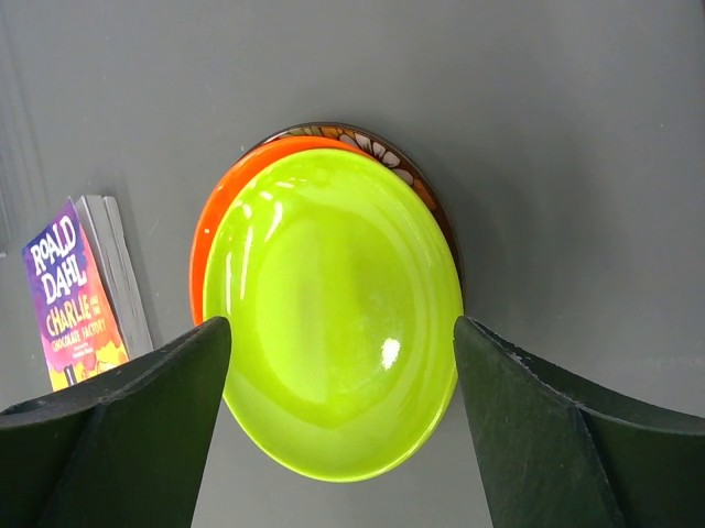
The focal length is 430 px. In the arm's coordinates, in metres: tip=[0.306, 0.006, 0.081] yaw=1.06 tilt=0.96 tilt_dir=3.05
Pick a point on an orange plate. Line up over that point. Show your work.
Orange plate: pixel (266, 154)
Going straight down, the gripper lands at: (394, 311)
Gap right in the image ≈ -0.067 m
Gap up in the image ≈ 0.073 m
Image right, in the arm's axes = (cos(yaw), sin(yaw)) = (cos(1.06), sin(1.06)) = (0.489, 0.872)
Image up, in the arm's axes = (-sin(yaw), cos(yaw)) = (-0.872, 0.489)
Move = gap right * image right + gap up * image up = -0.067 * (0.489, 0.872) + 0.073 * (-0.872, 0.489) = (-0.096, -0.023) m
Target = tip + move = (0.306, 0.006) + (-0.096, -0.023) = (0.210, -0.017) m
Distance to move = sqrt((-0.096)^2 + (-0.023)^2) = 0.099 m
Lined up before moving (within 0.02 m)? 0.099 >= 0.02, so no
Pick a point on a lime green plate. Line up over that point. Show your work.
Lime green plate: pixel (332, 277)
Going straight down, the gripper lands at: (394, 311)
Gap right in the image ≈ -0.035 m
Gap up in the image ≈ 0.014 m
Image right, in the arm's axes = (cos(yaw), sin(yaw)) = (cos(1.06), sin(1.06)) = (0.489, 0.872)
Image up, in the arm's axes = (-sin(yaw), cos(yaw)) = (-0.872, 0.489)
Move = gap right * image right + gap up * image up = -0.035 * (0.489, 0.872) + 0.014 * (-0.872, 0.489) = (-0.029, -0.024) m
Target = tip + move = (0.306, 0.006) + (-0.029, -0.024) = (0.277, -0.018) m
Distance to move = sqrt((-0.029)^2 + (-0.024)^2) = 0.038 m
Lined up before moving (within 0.02 m)? 0.038 >= 0.02, so no
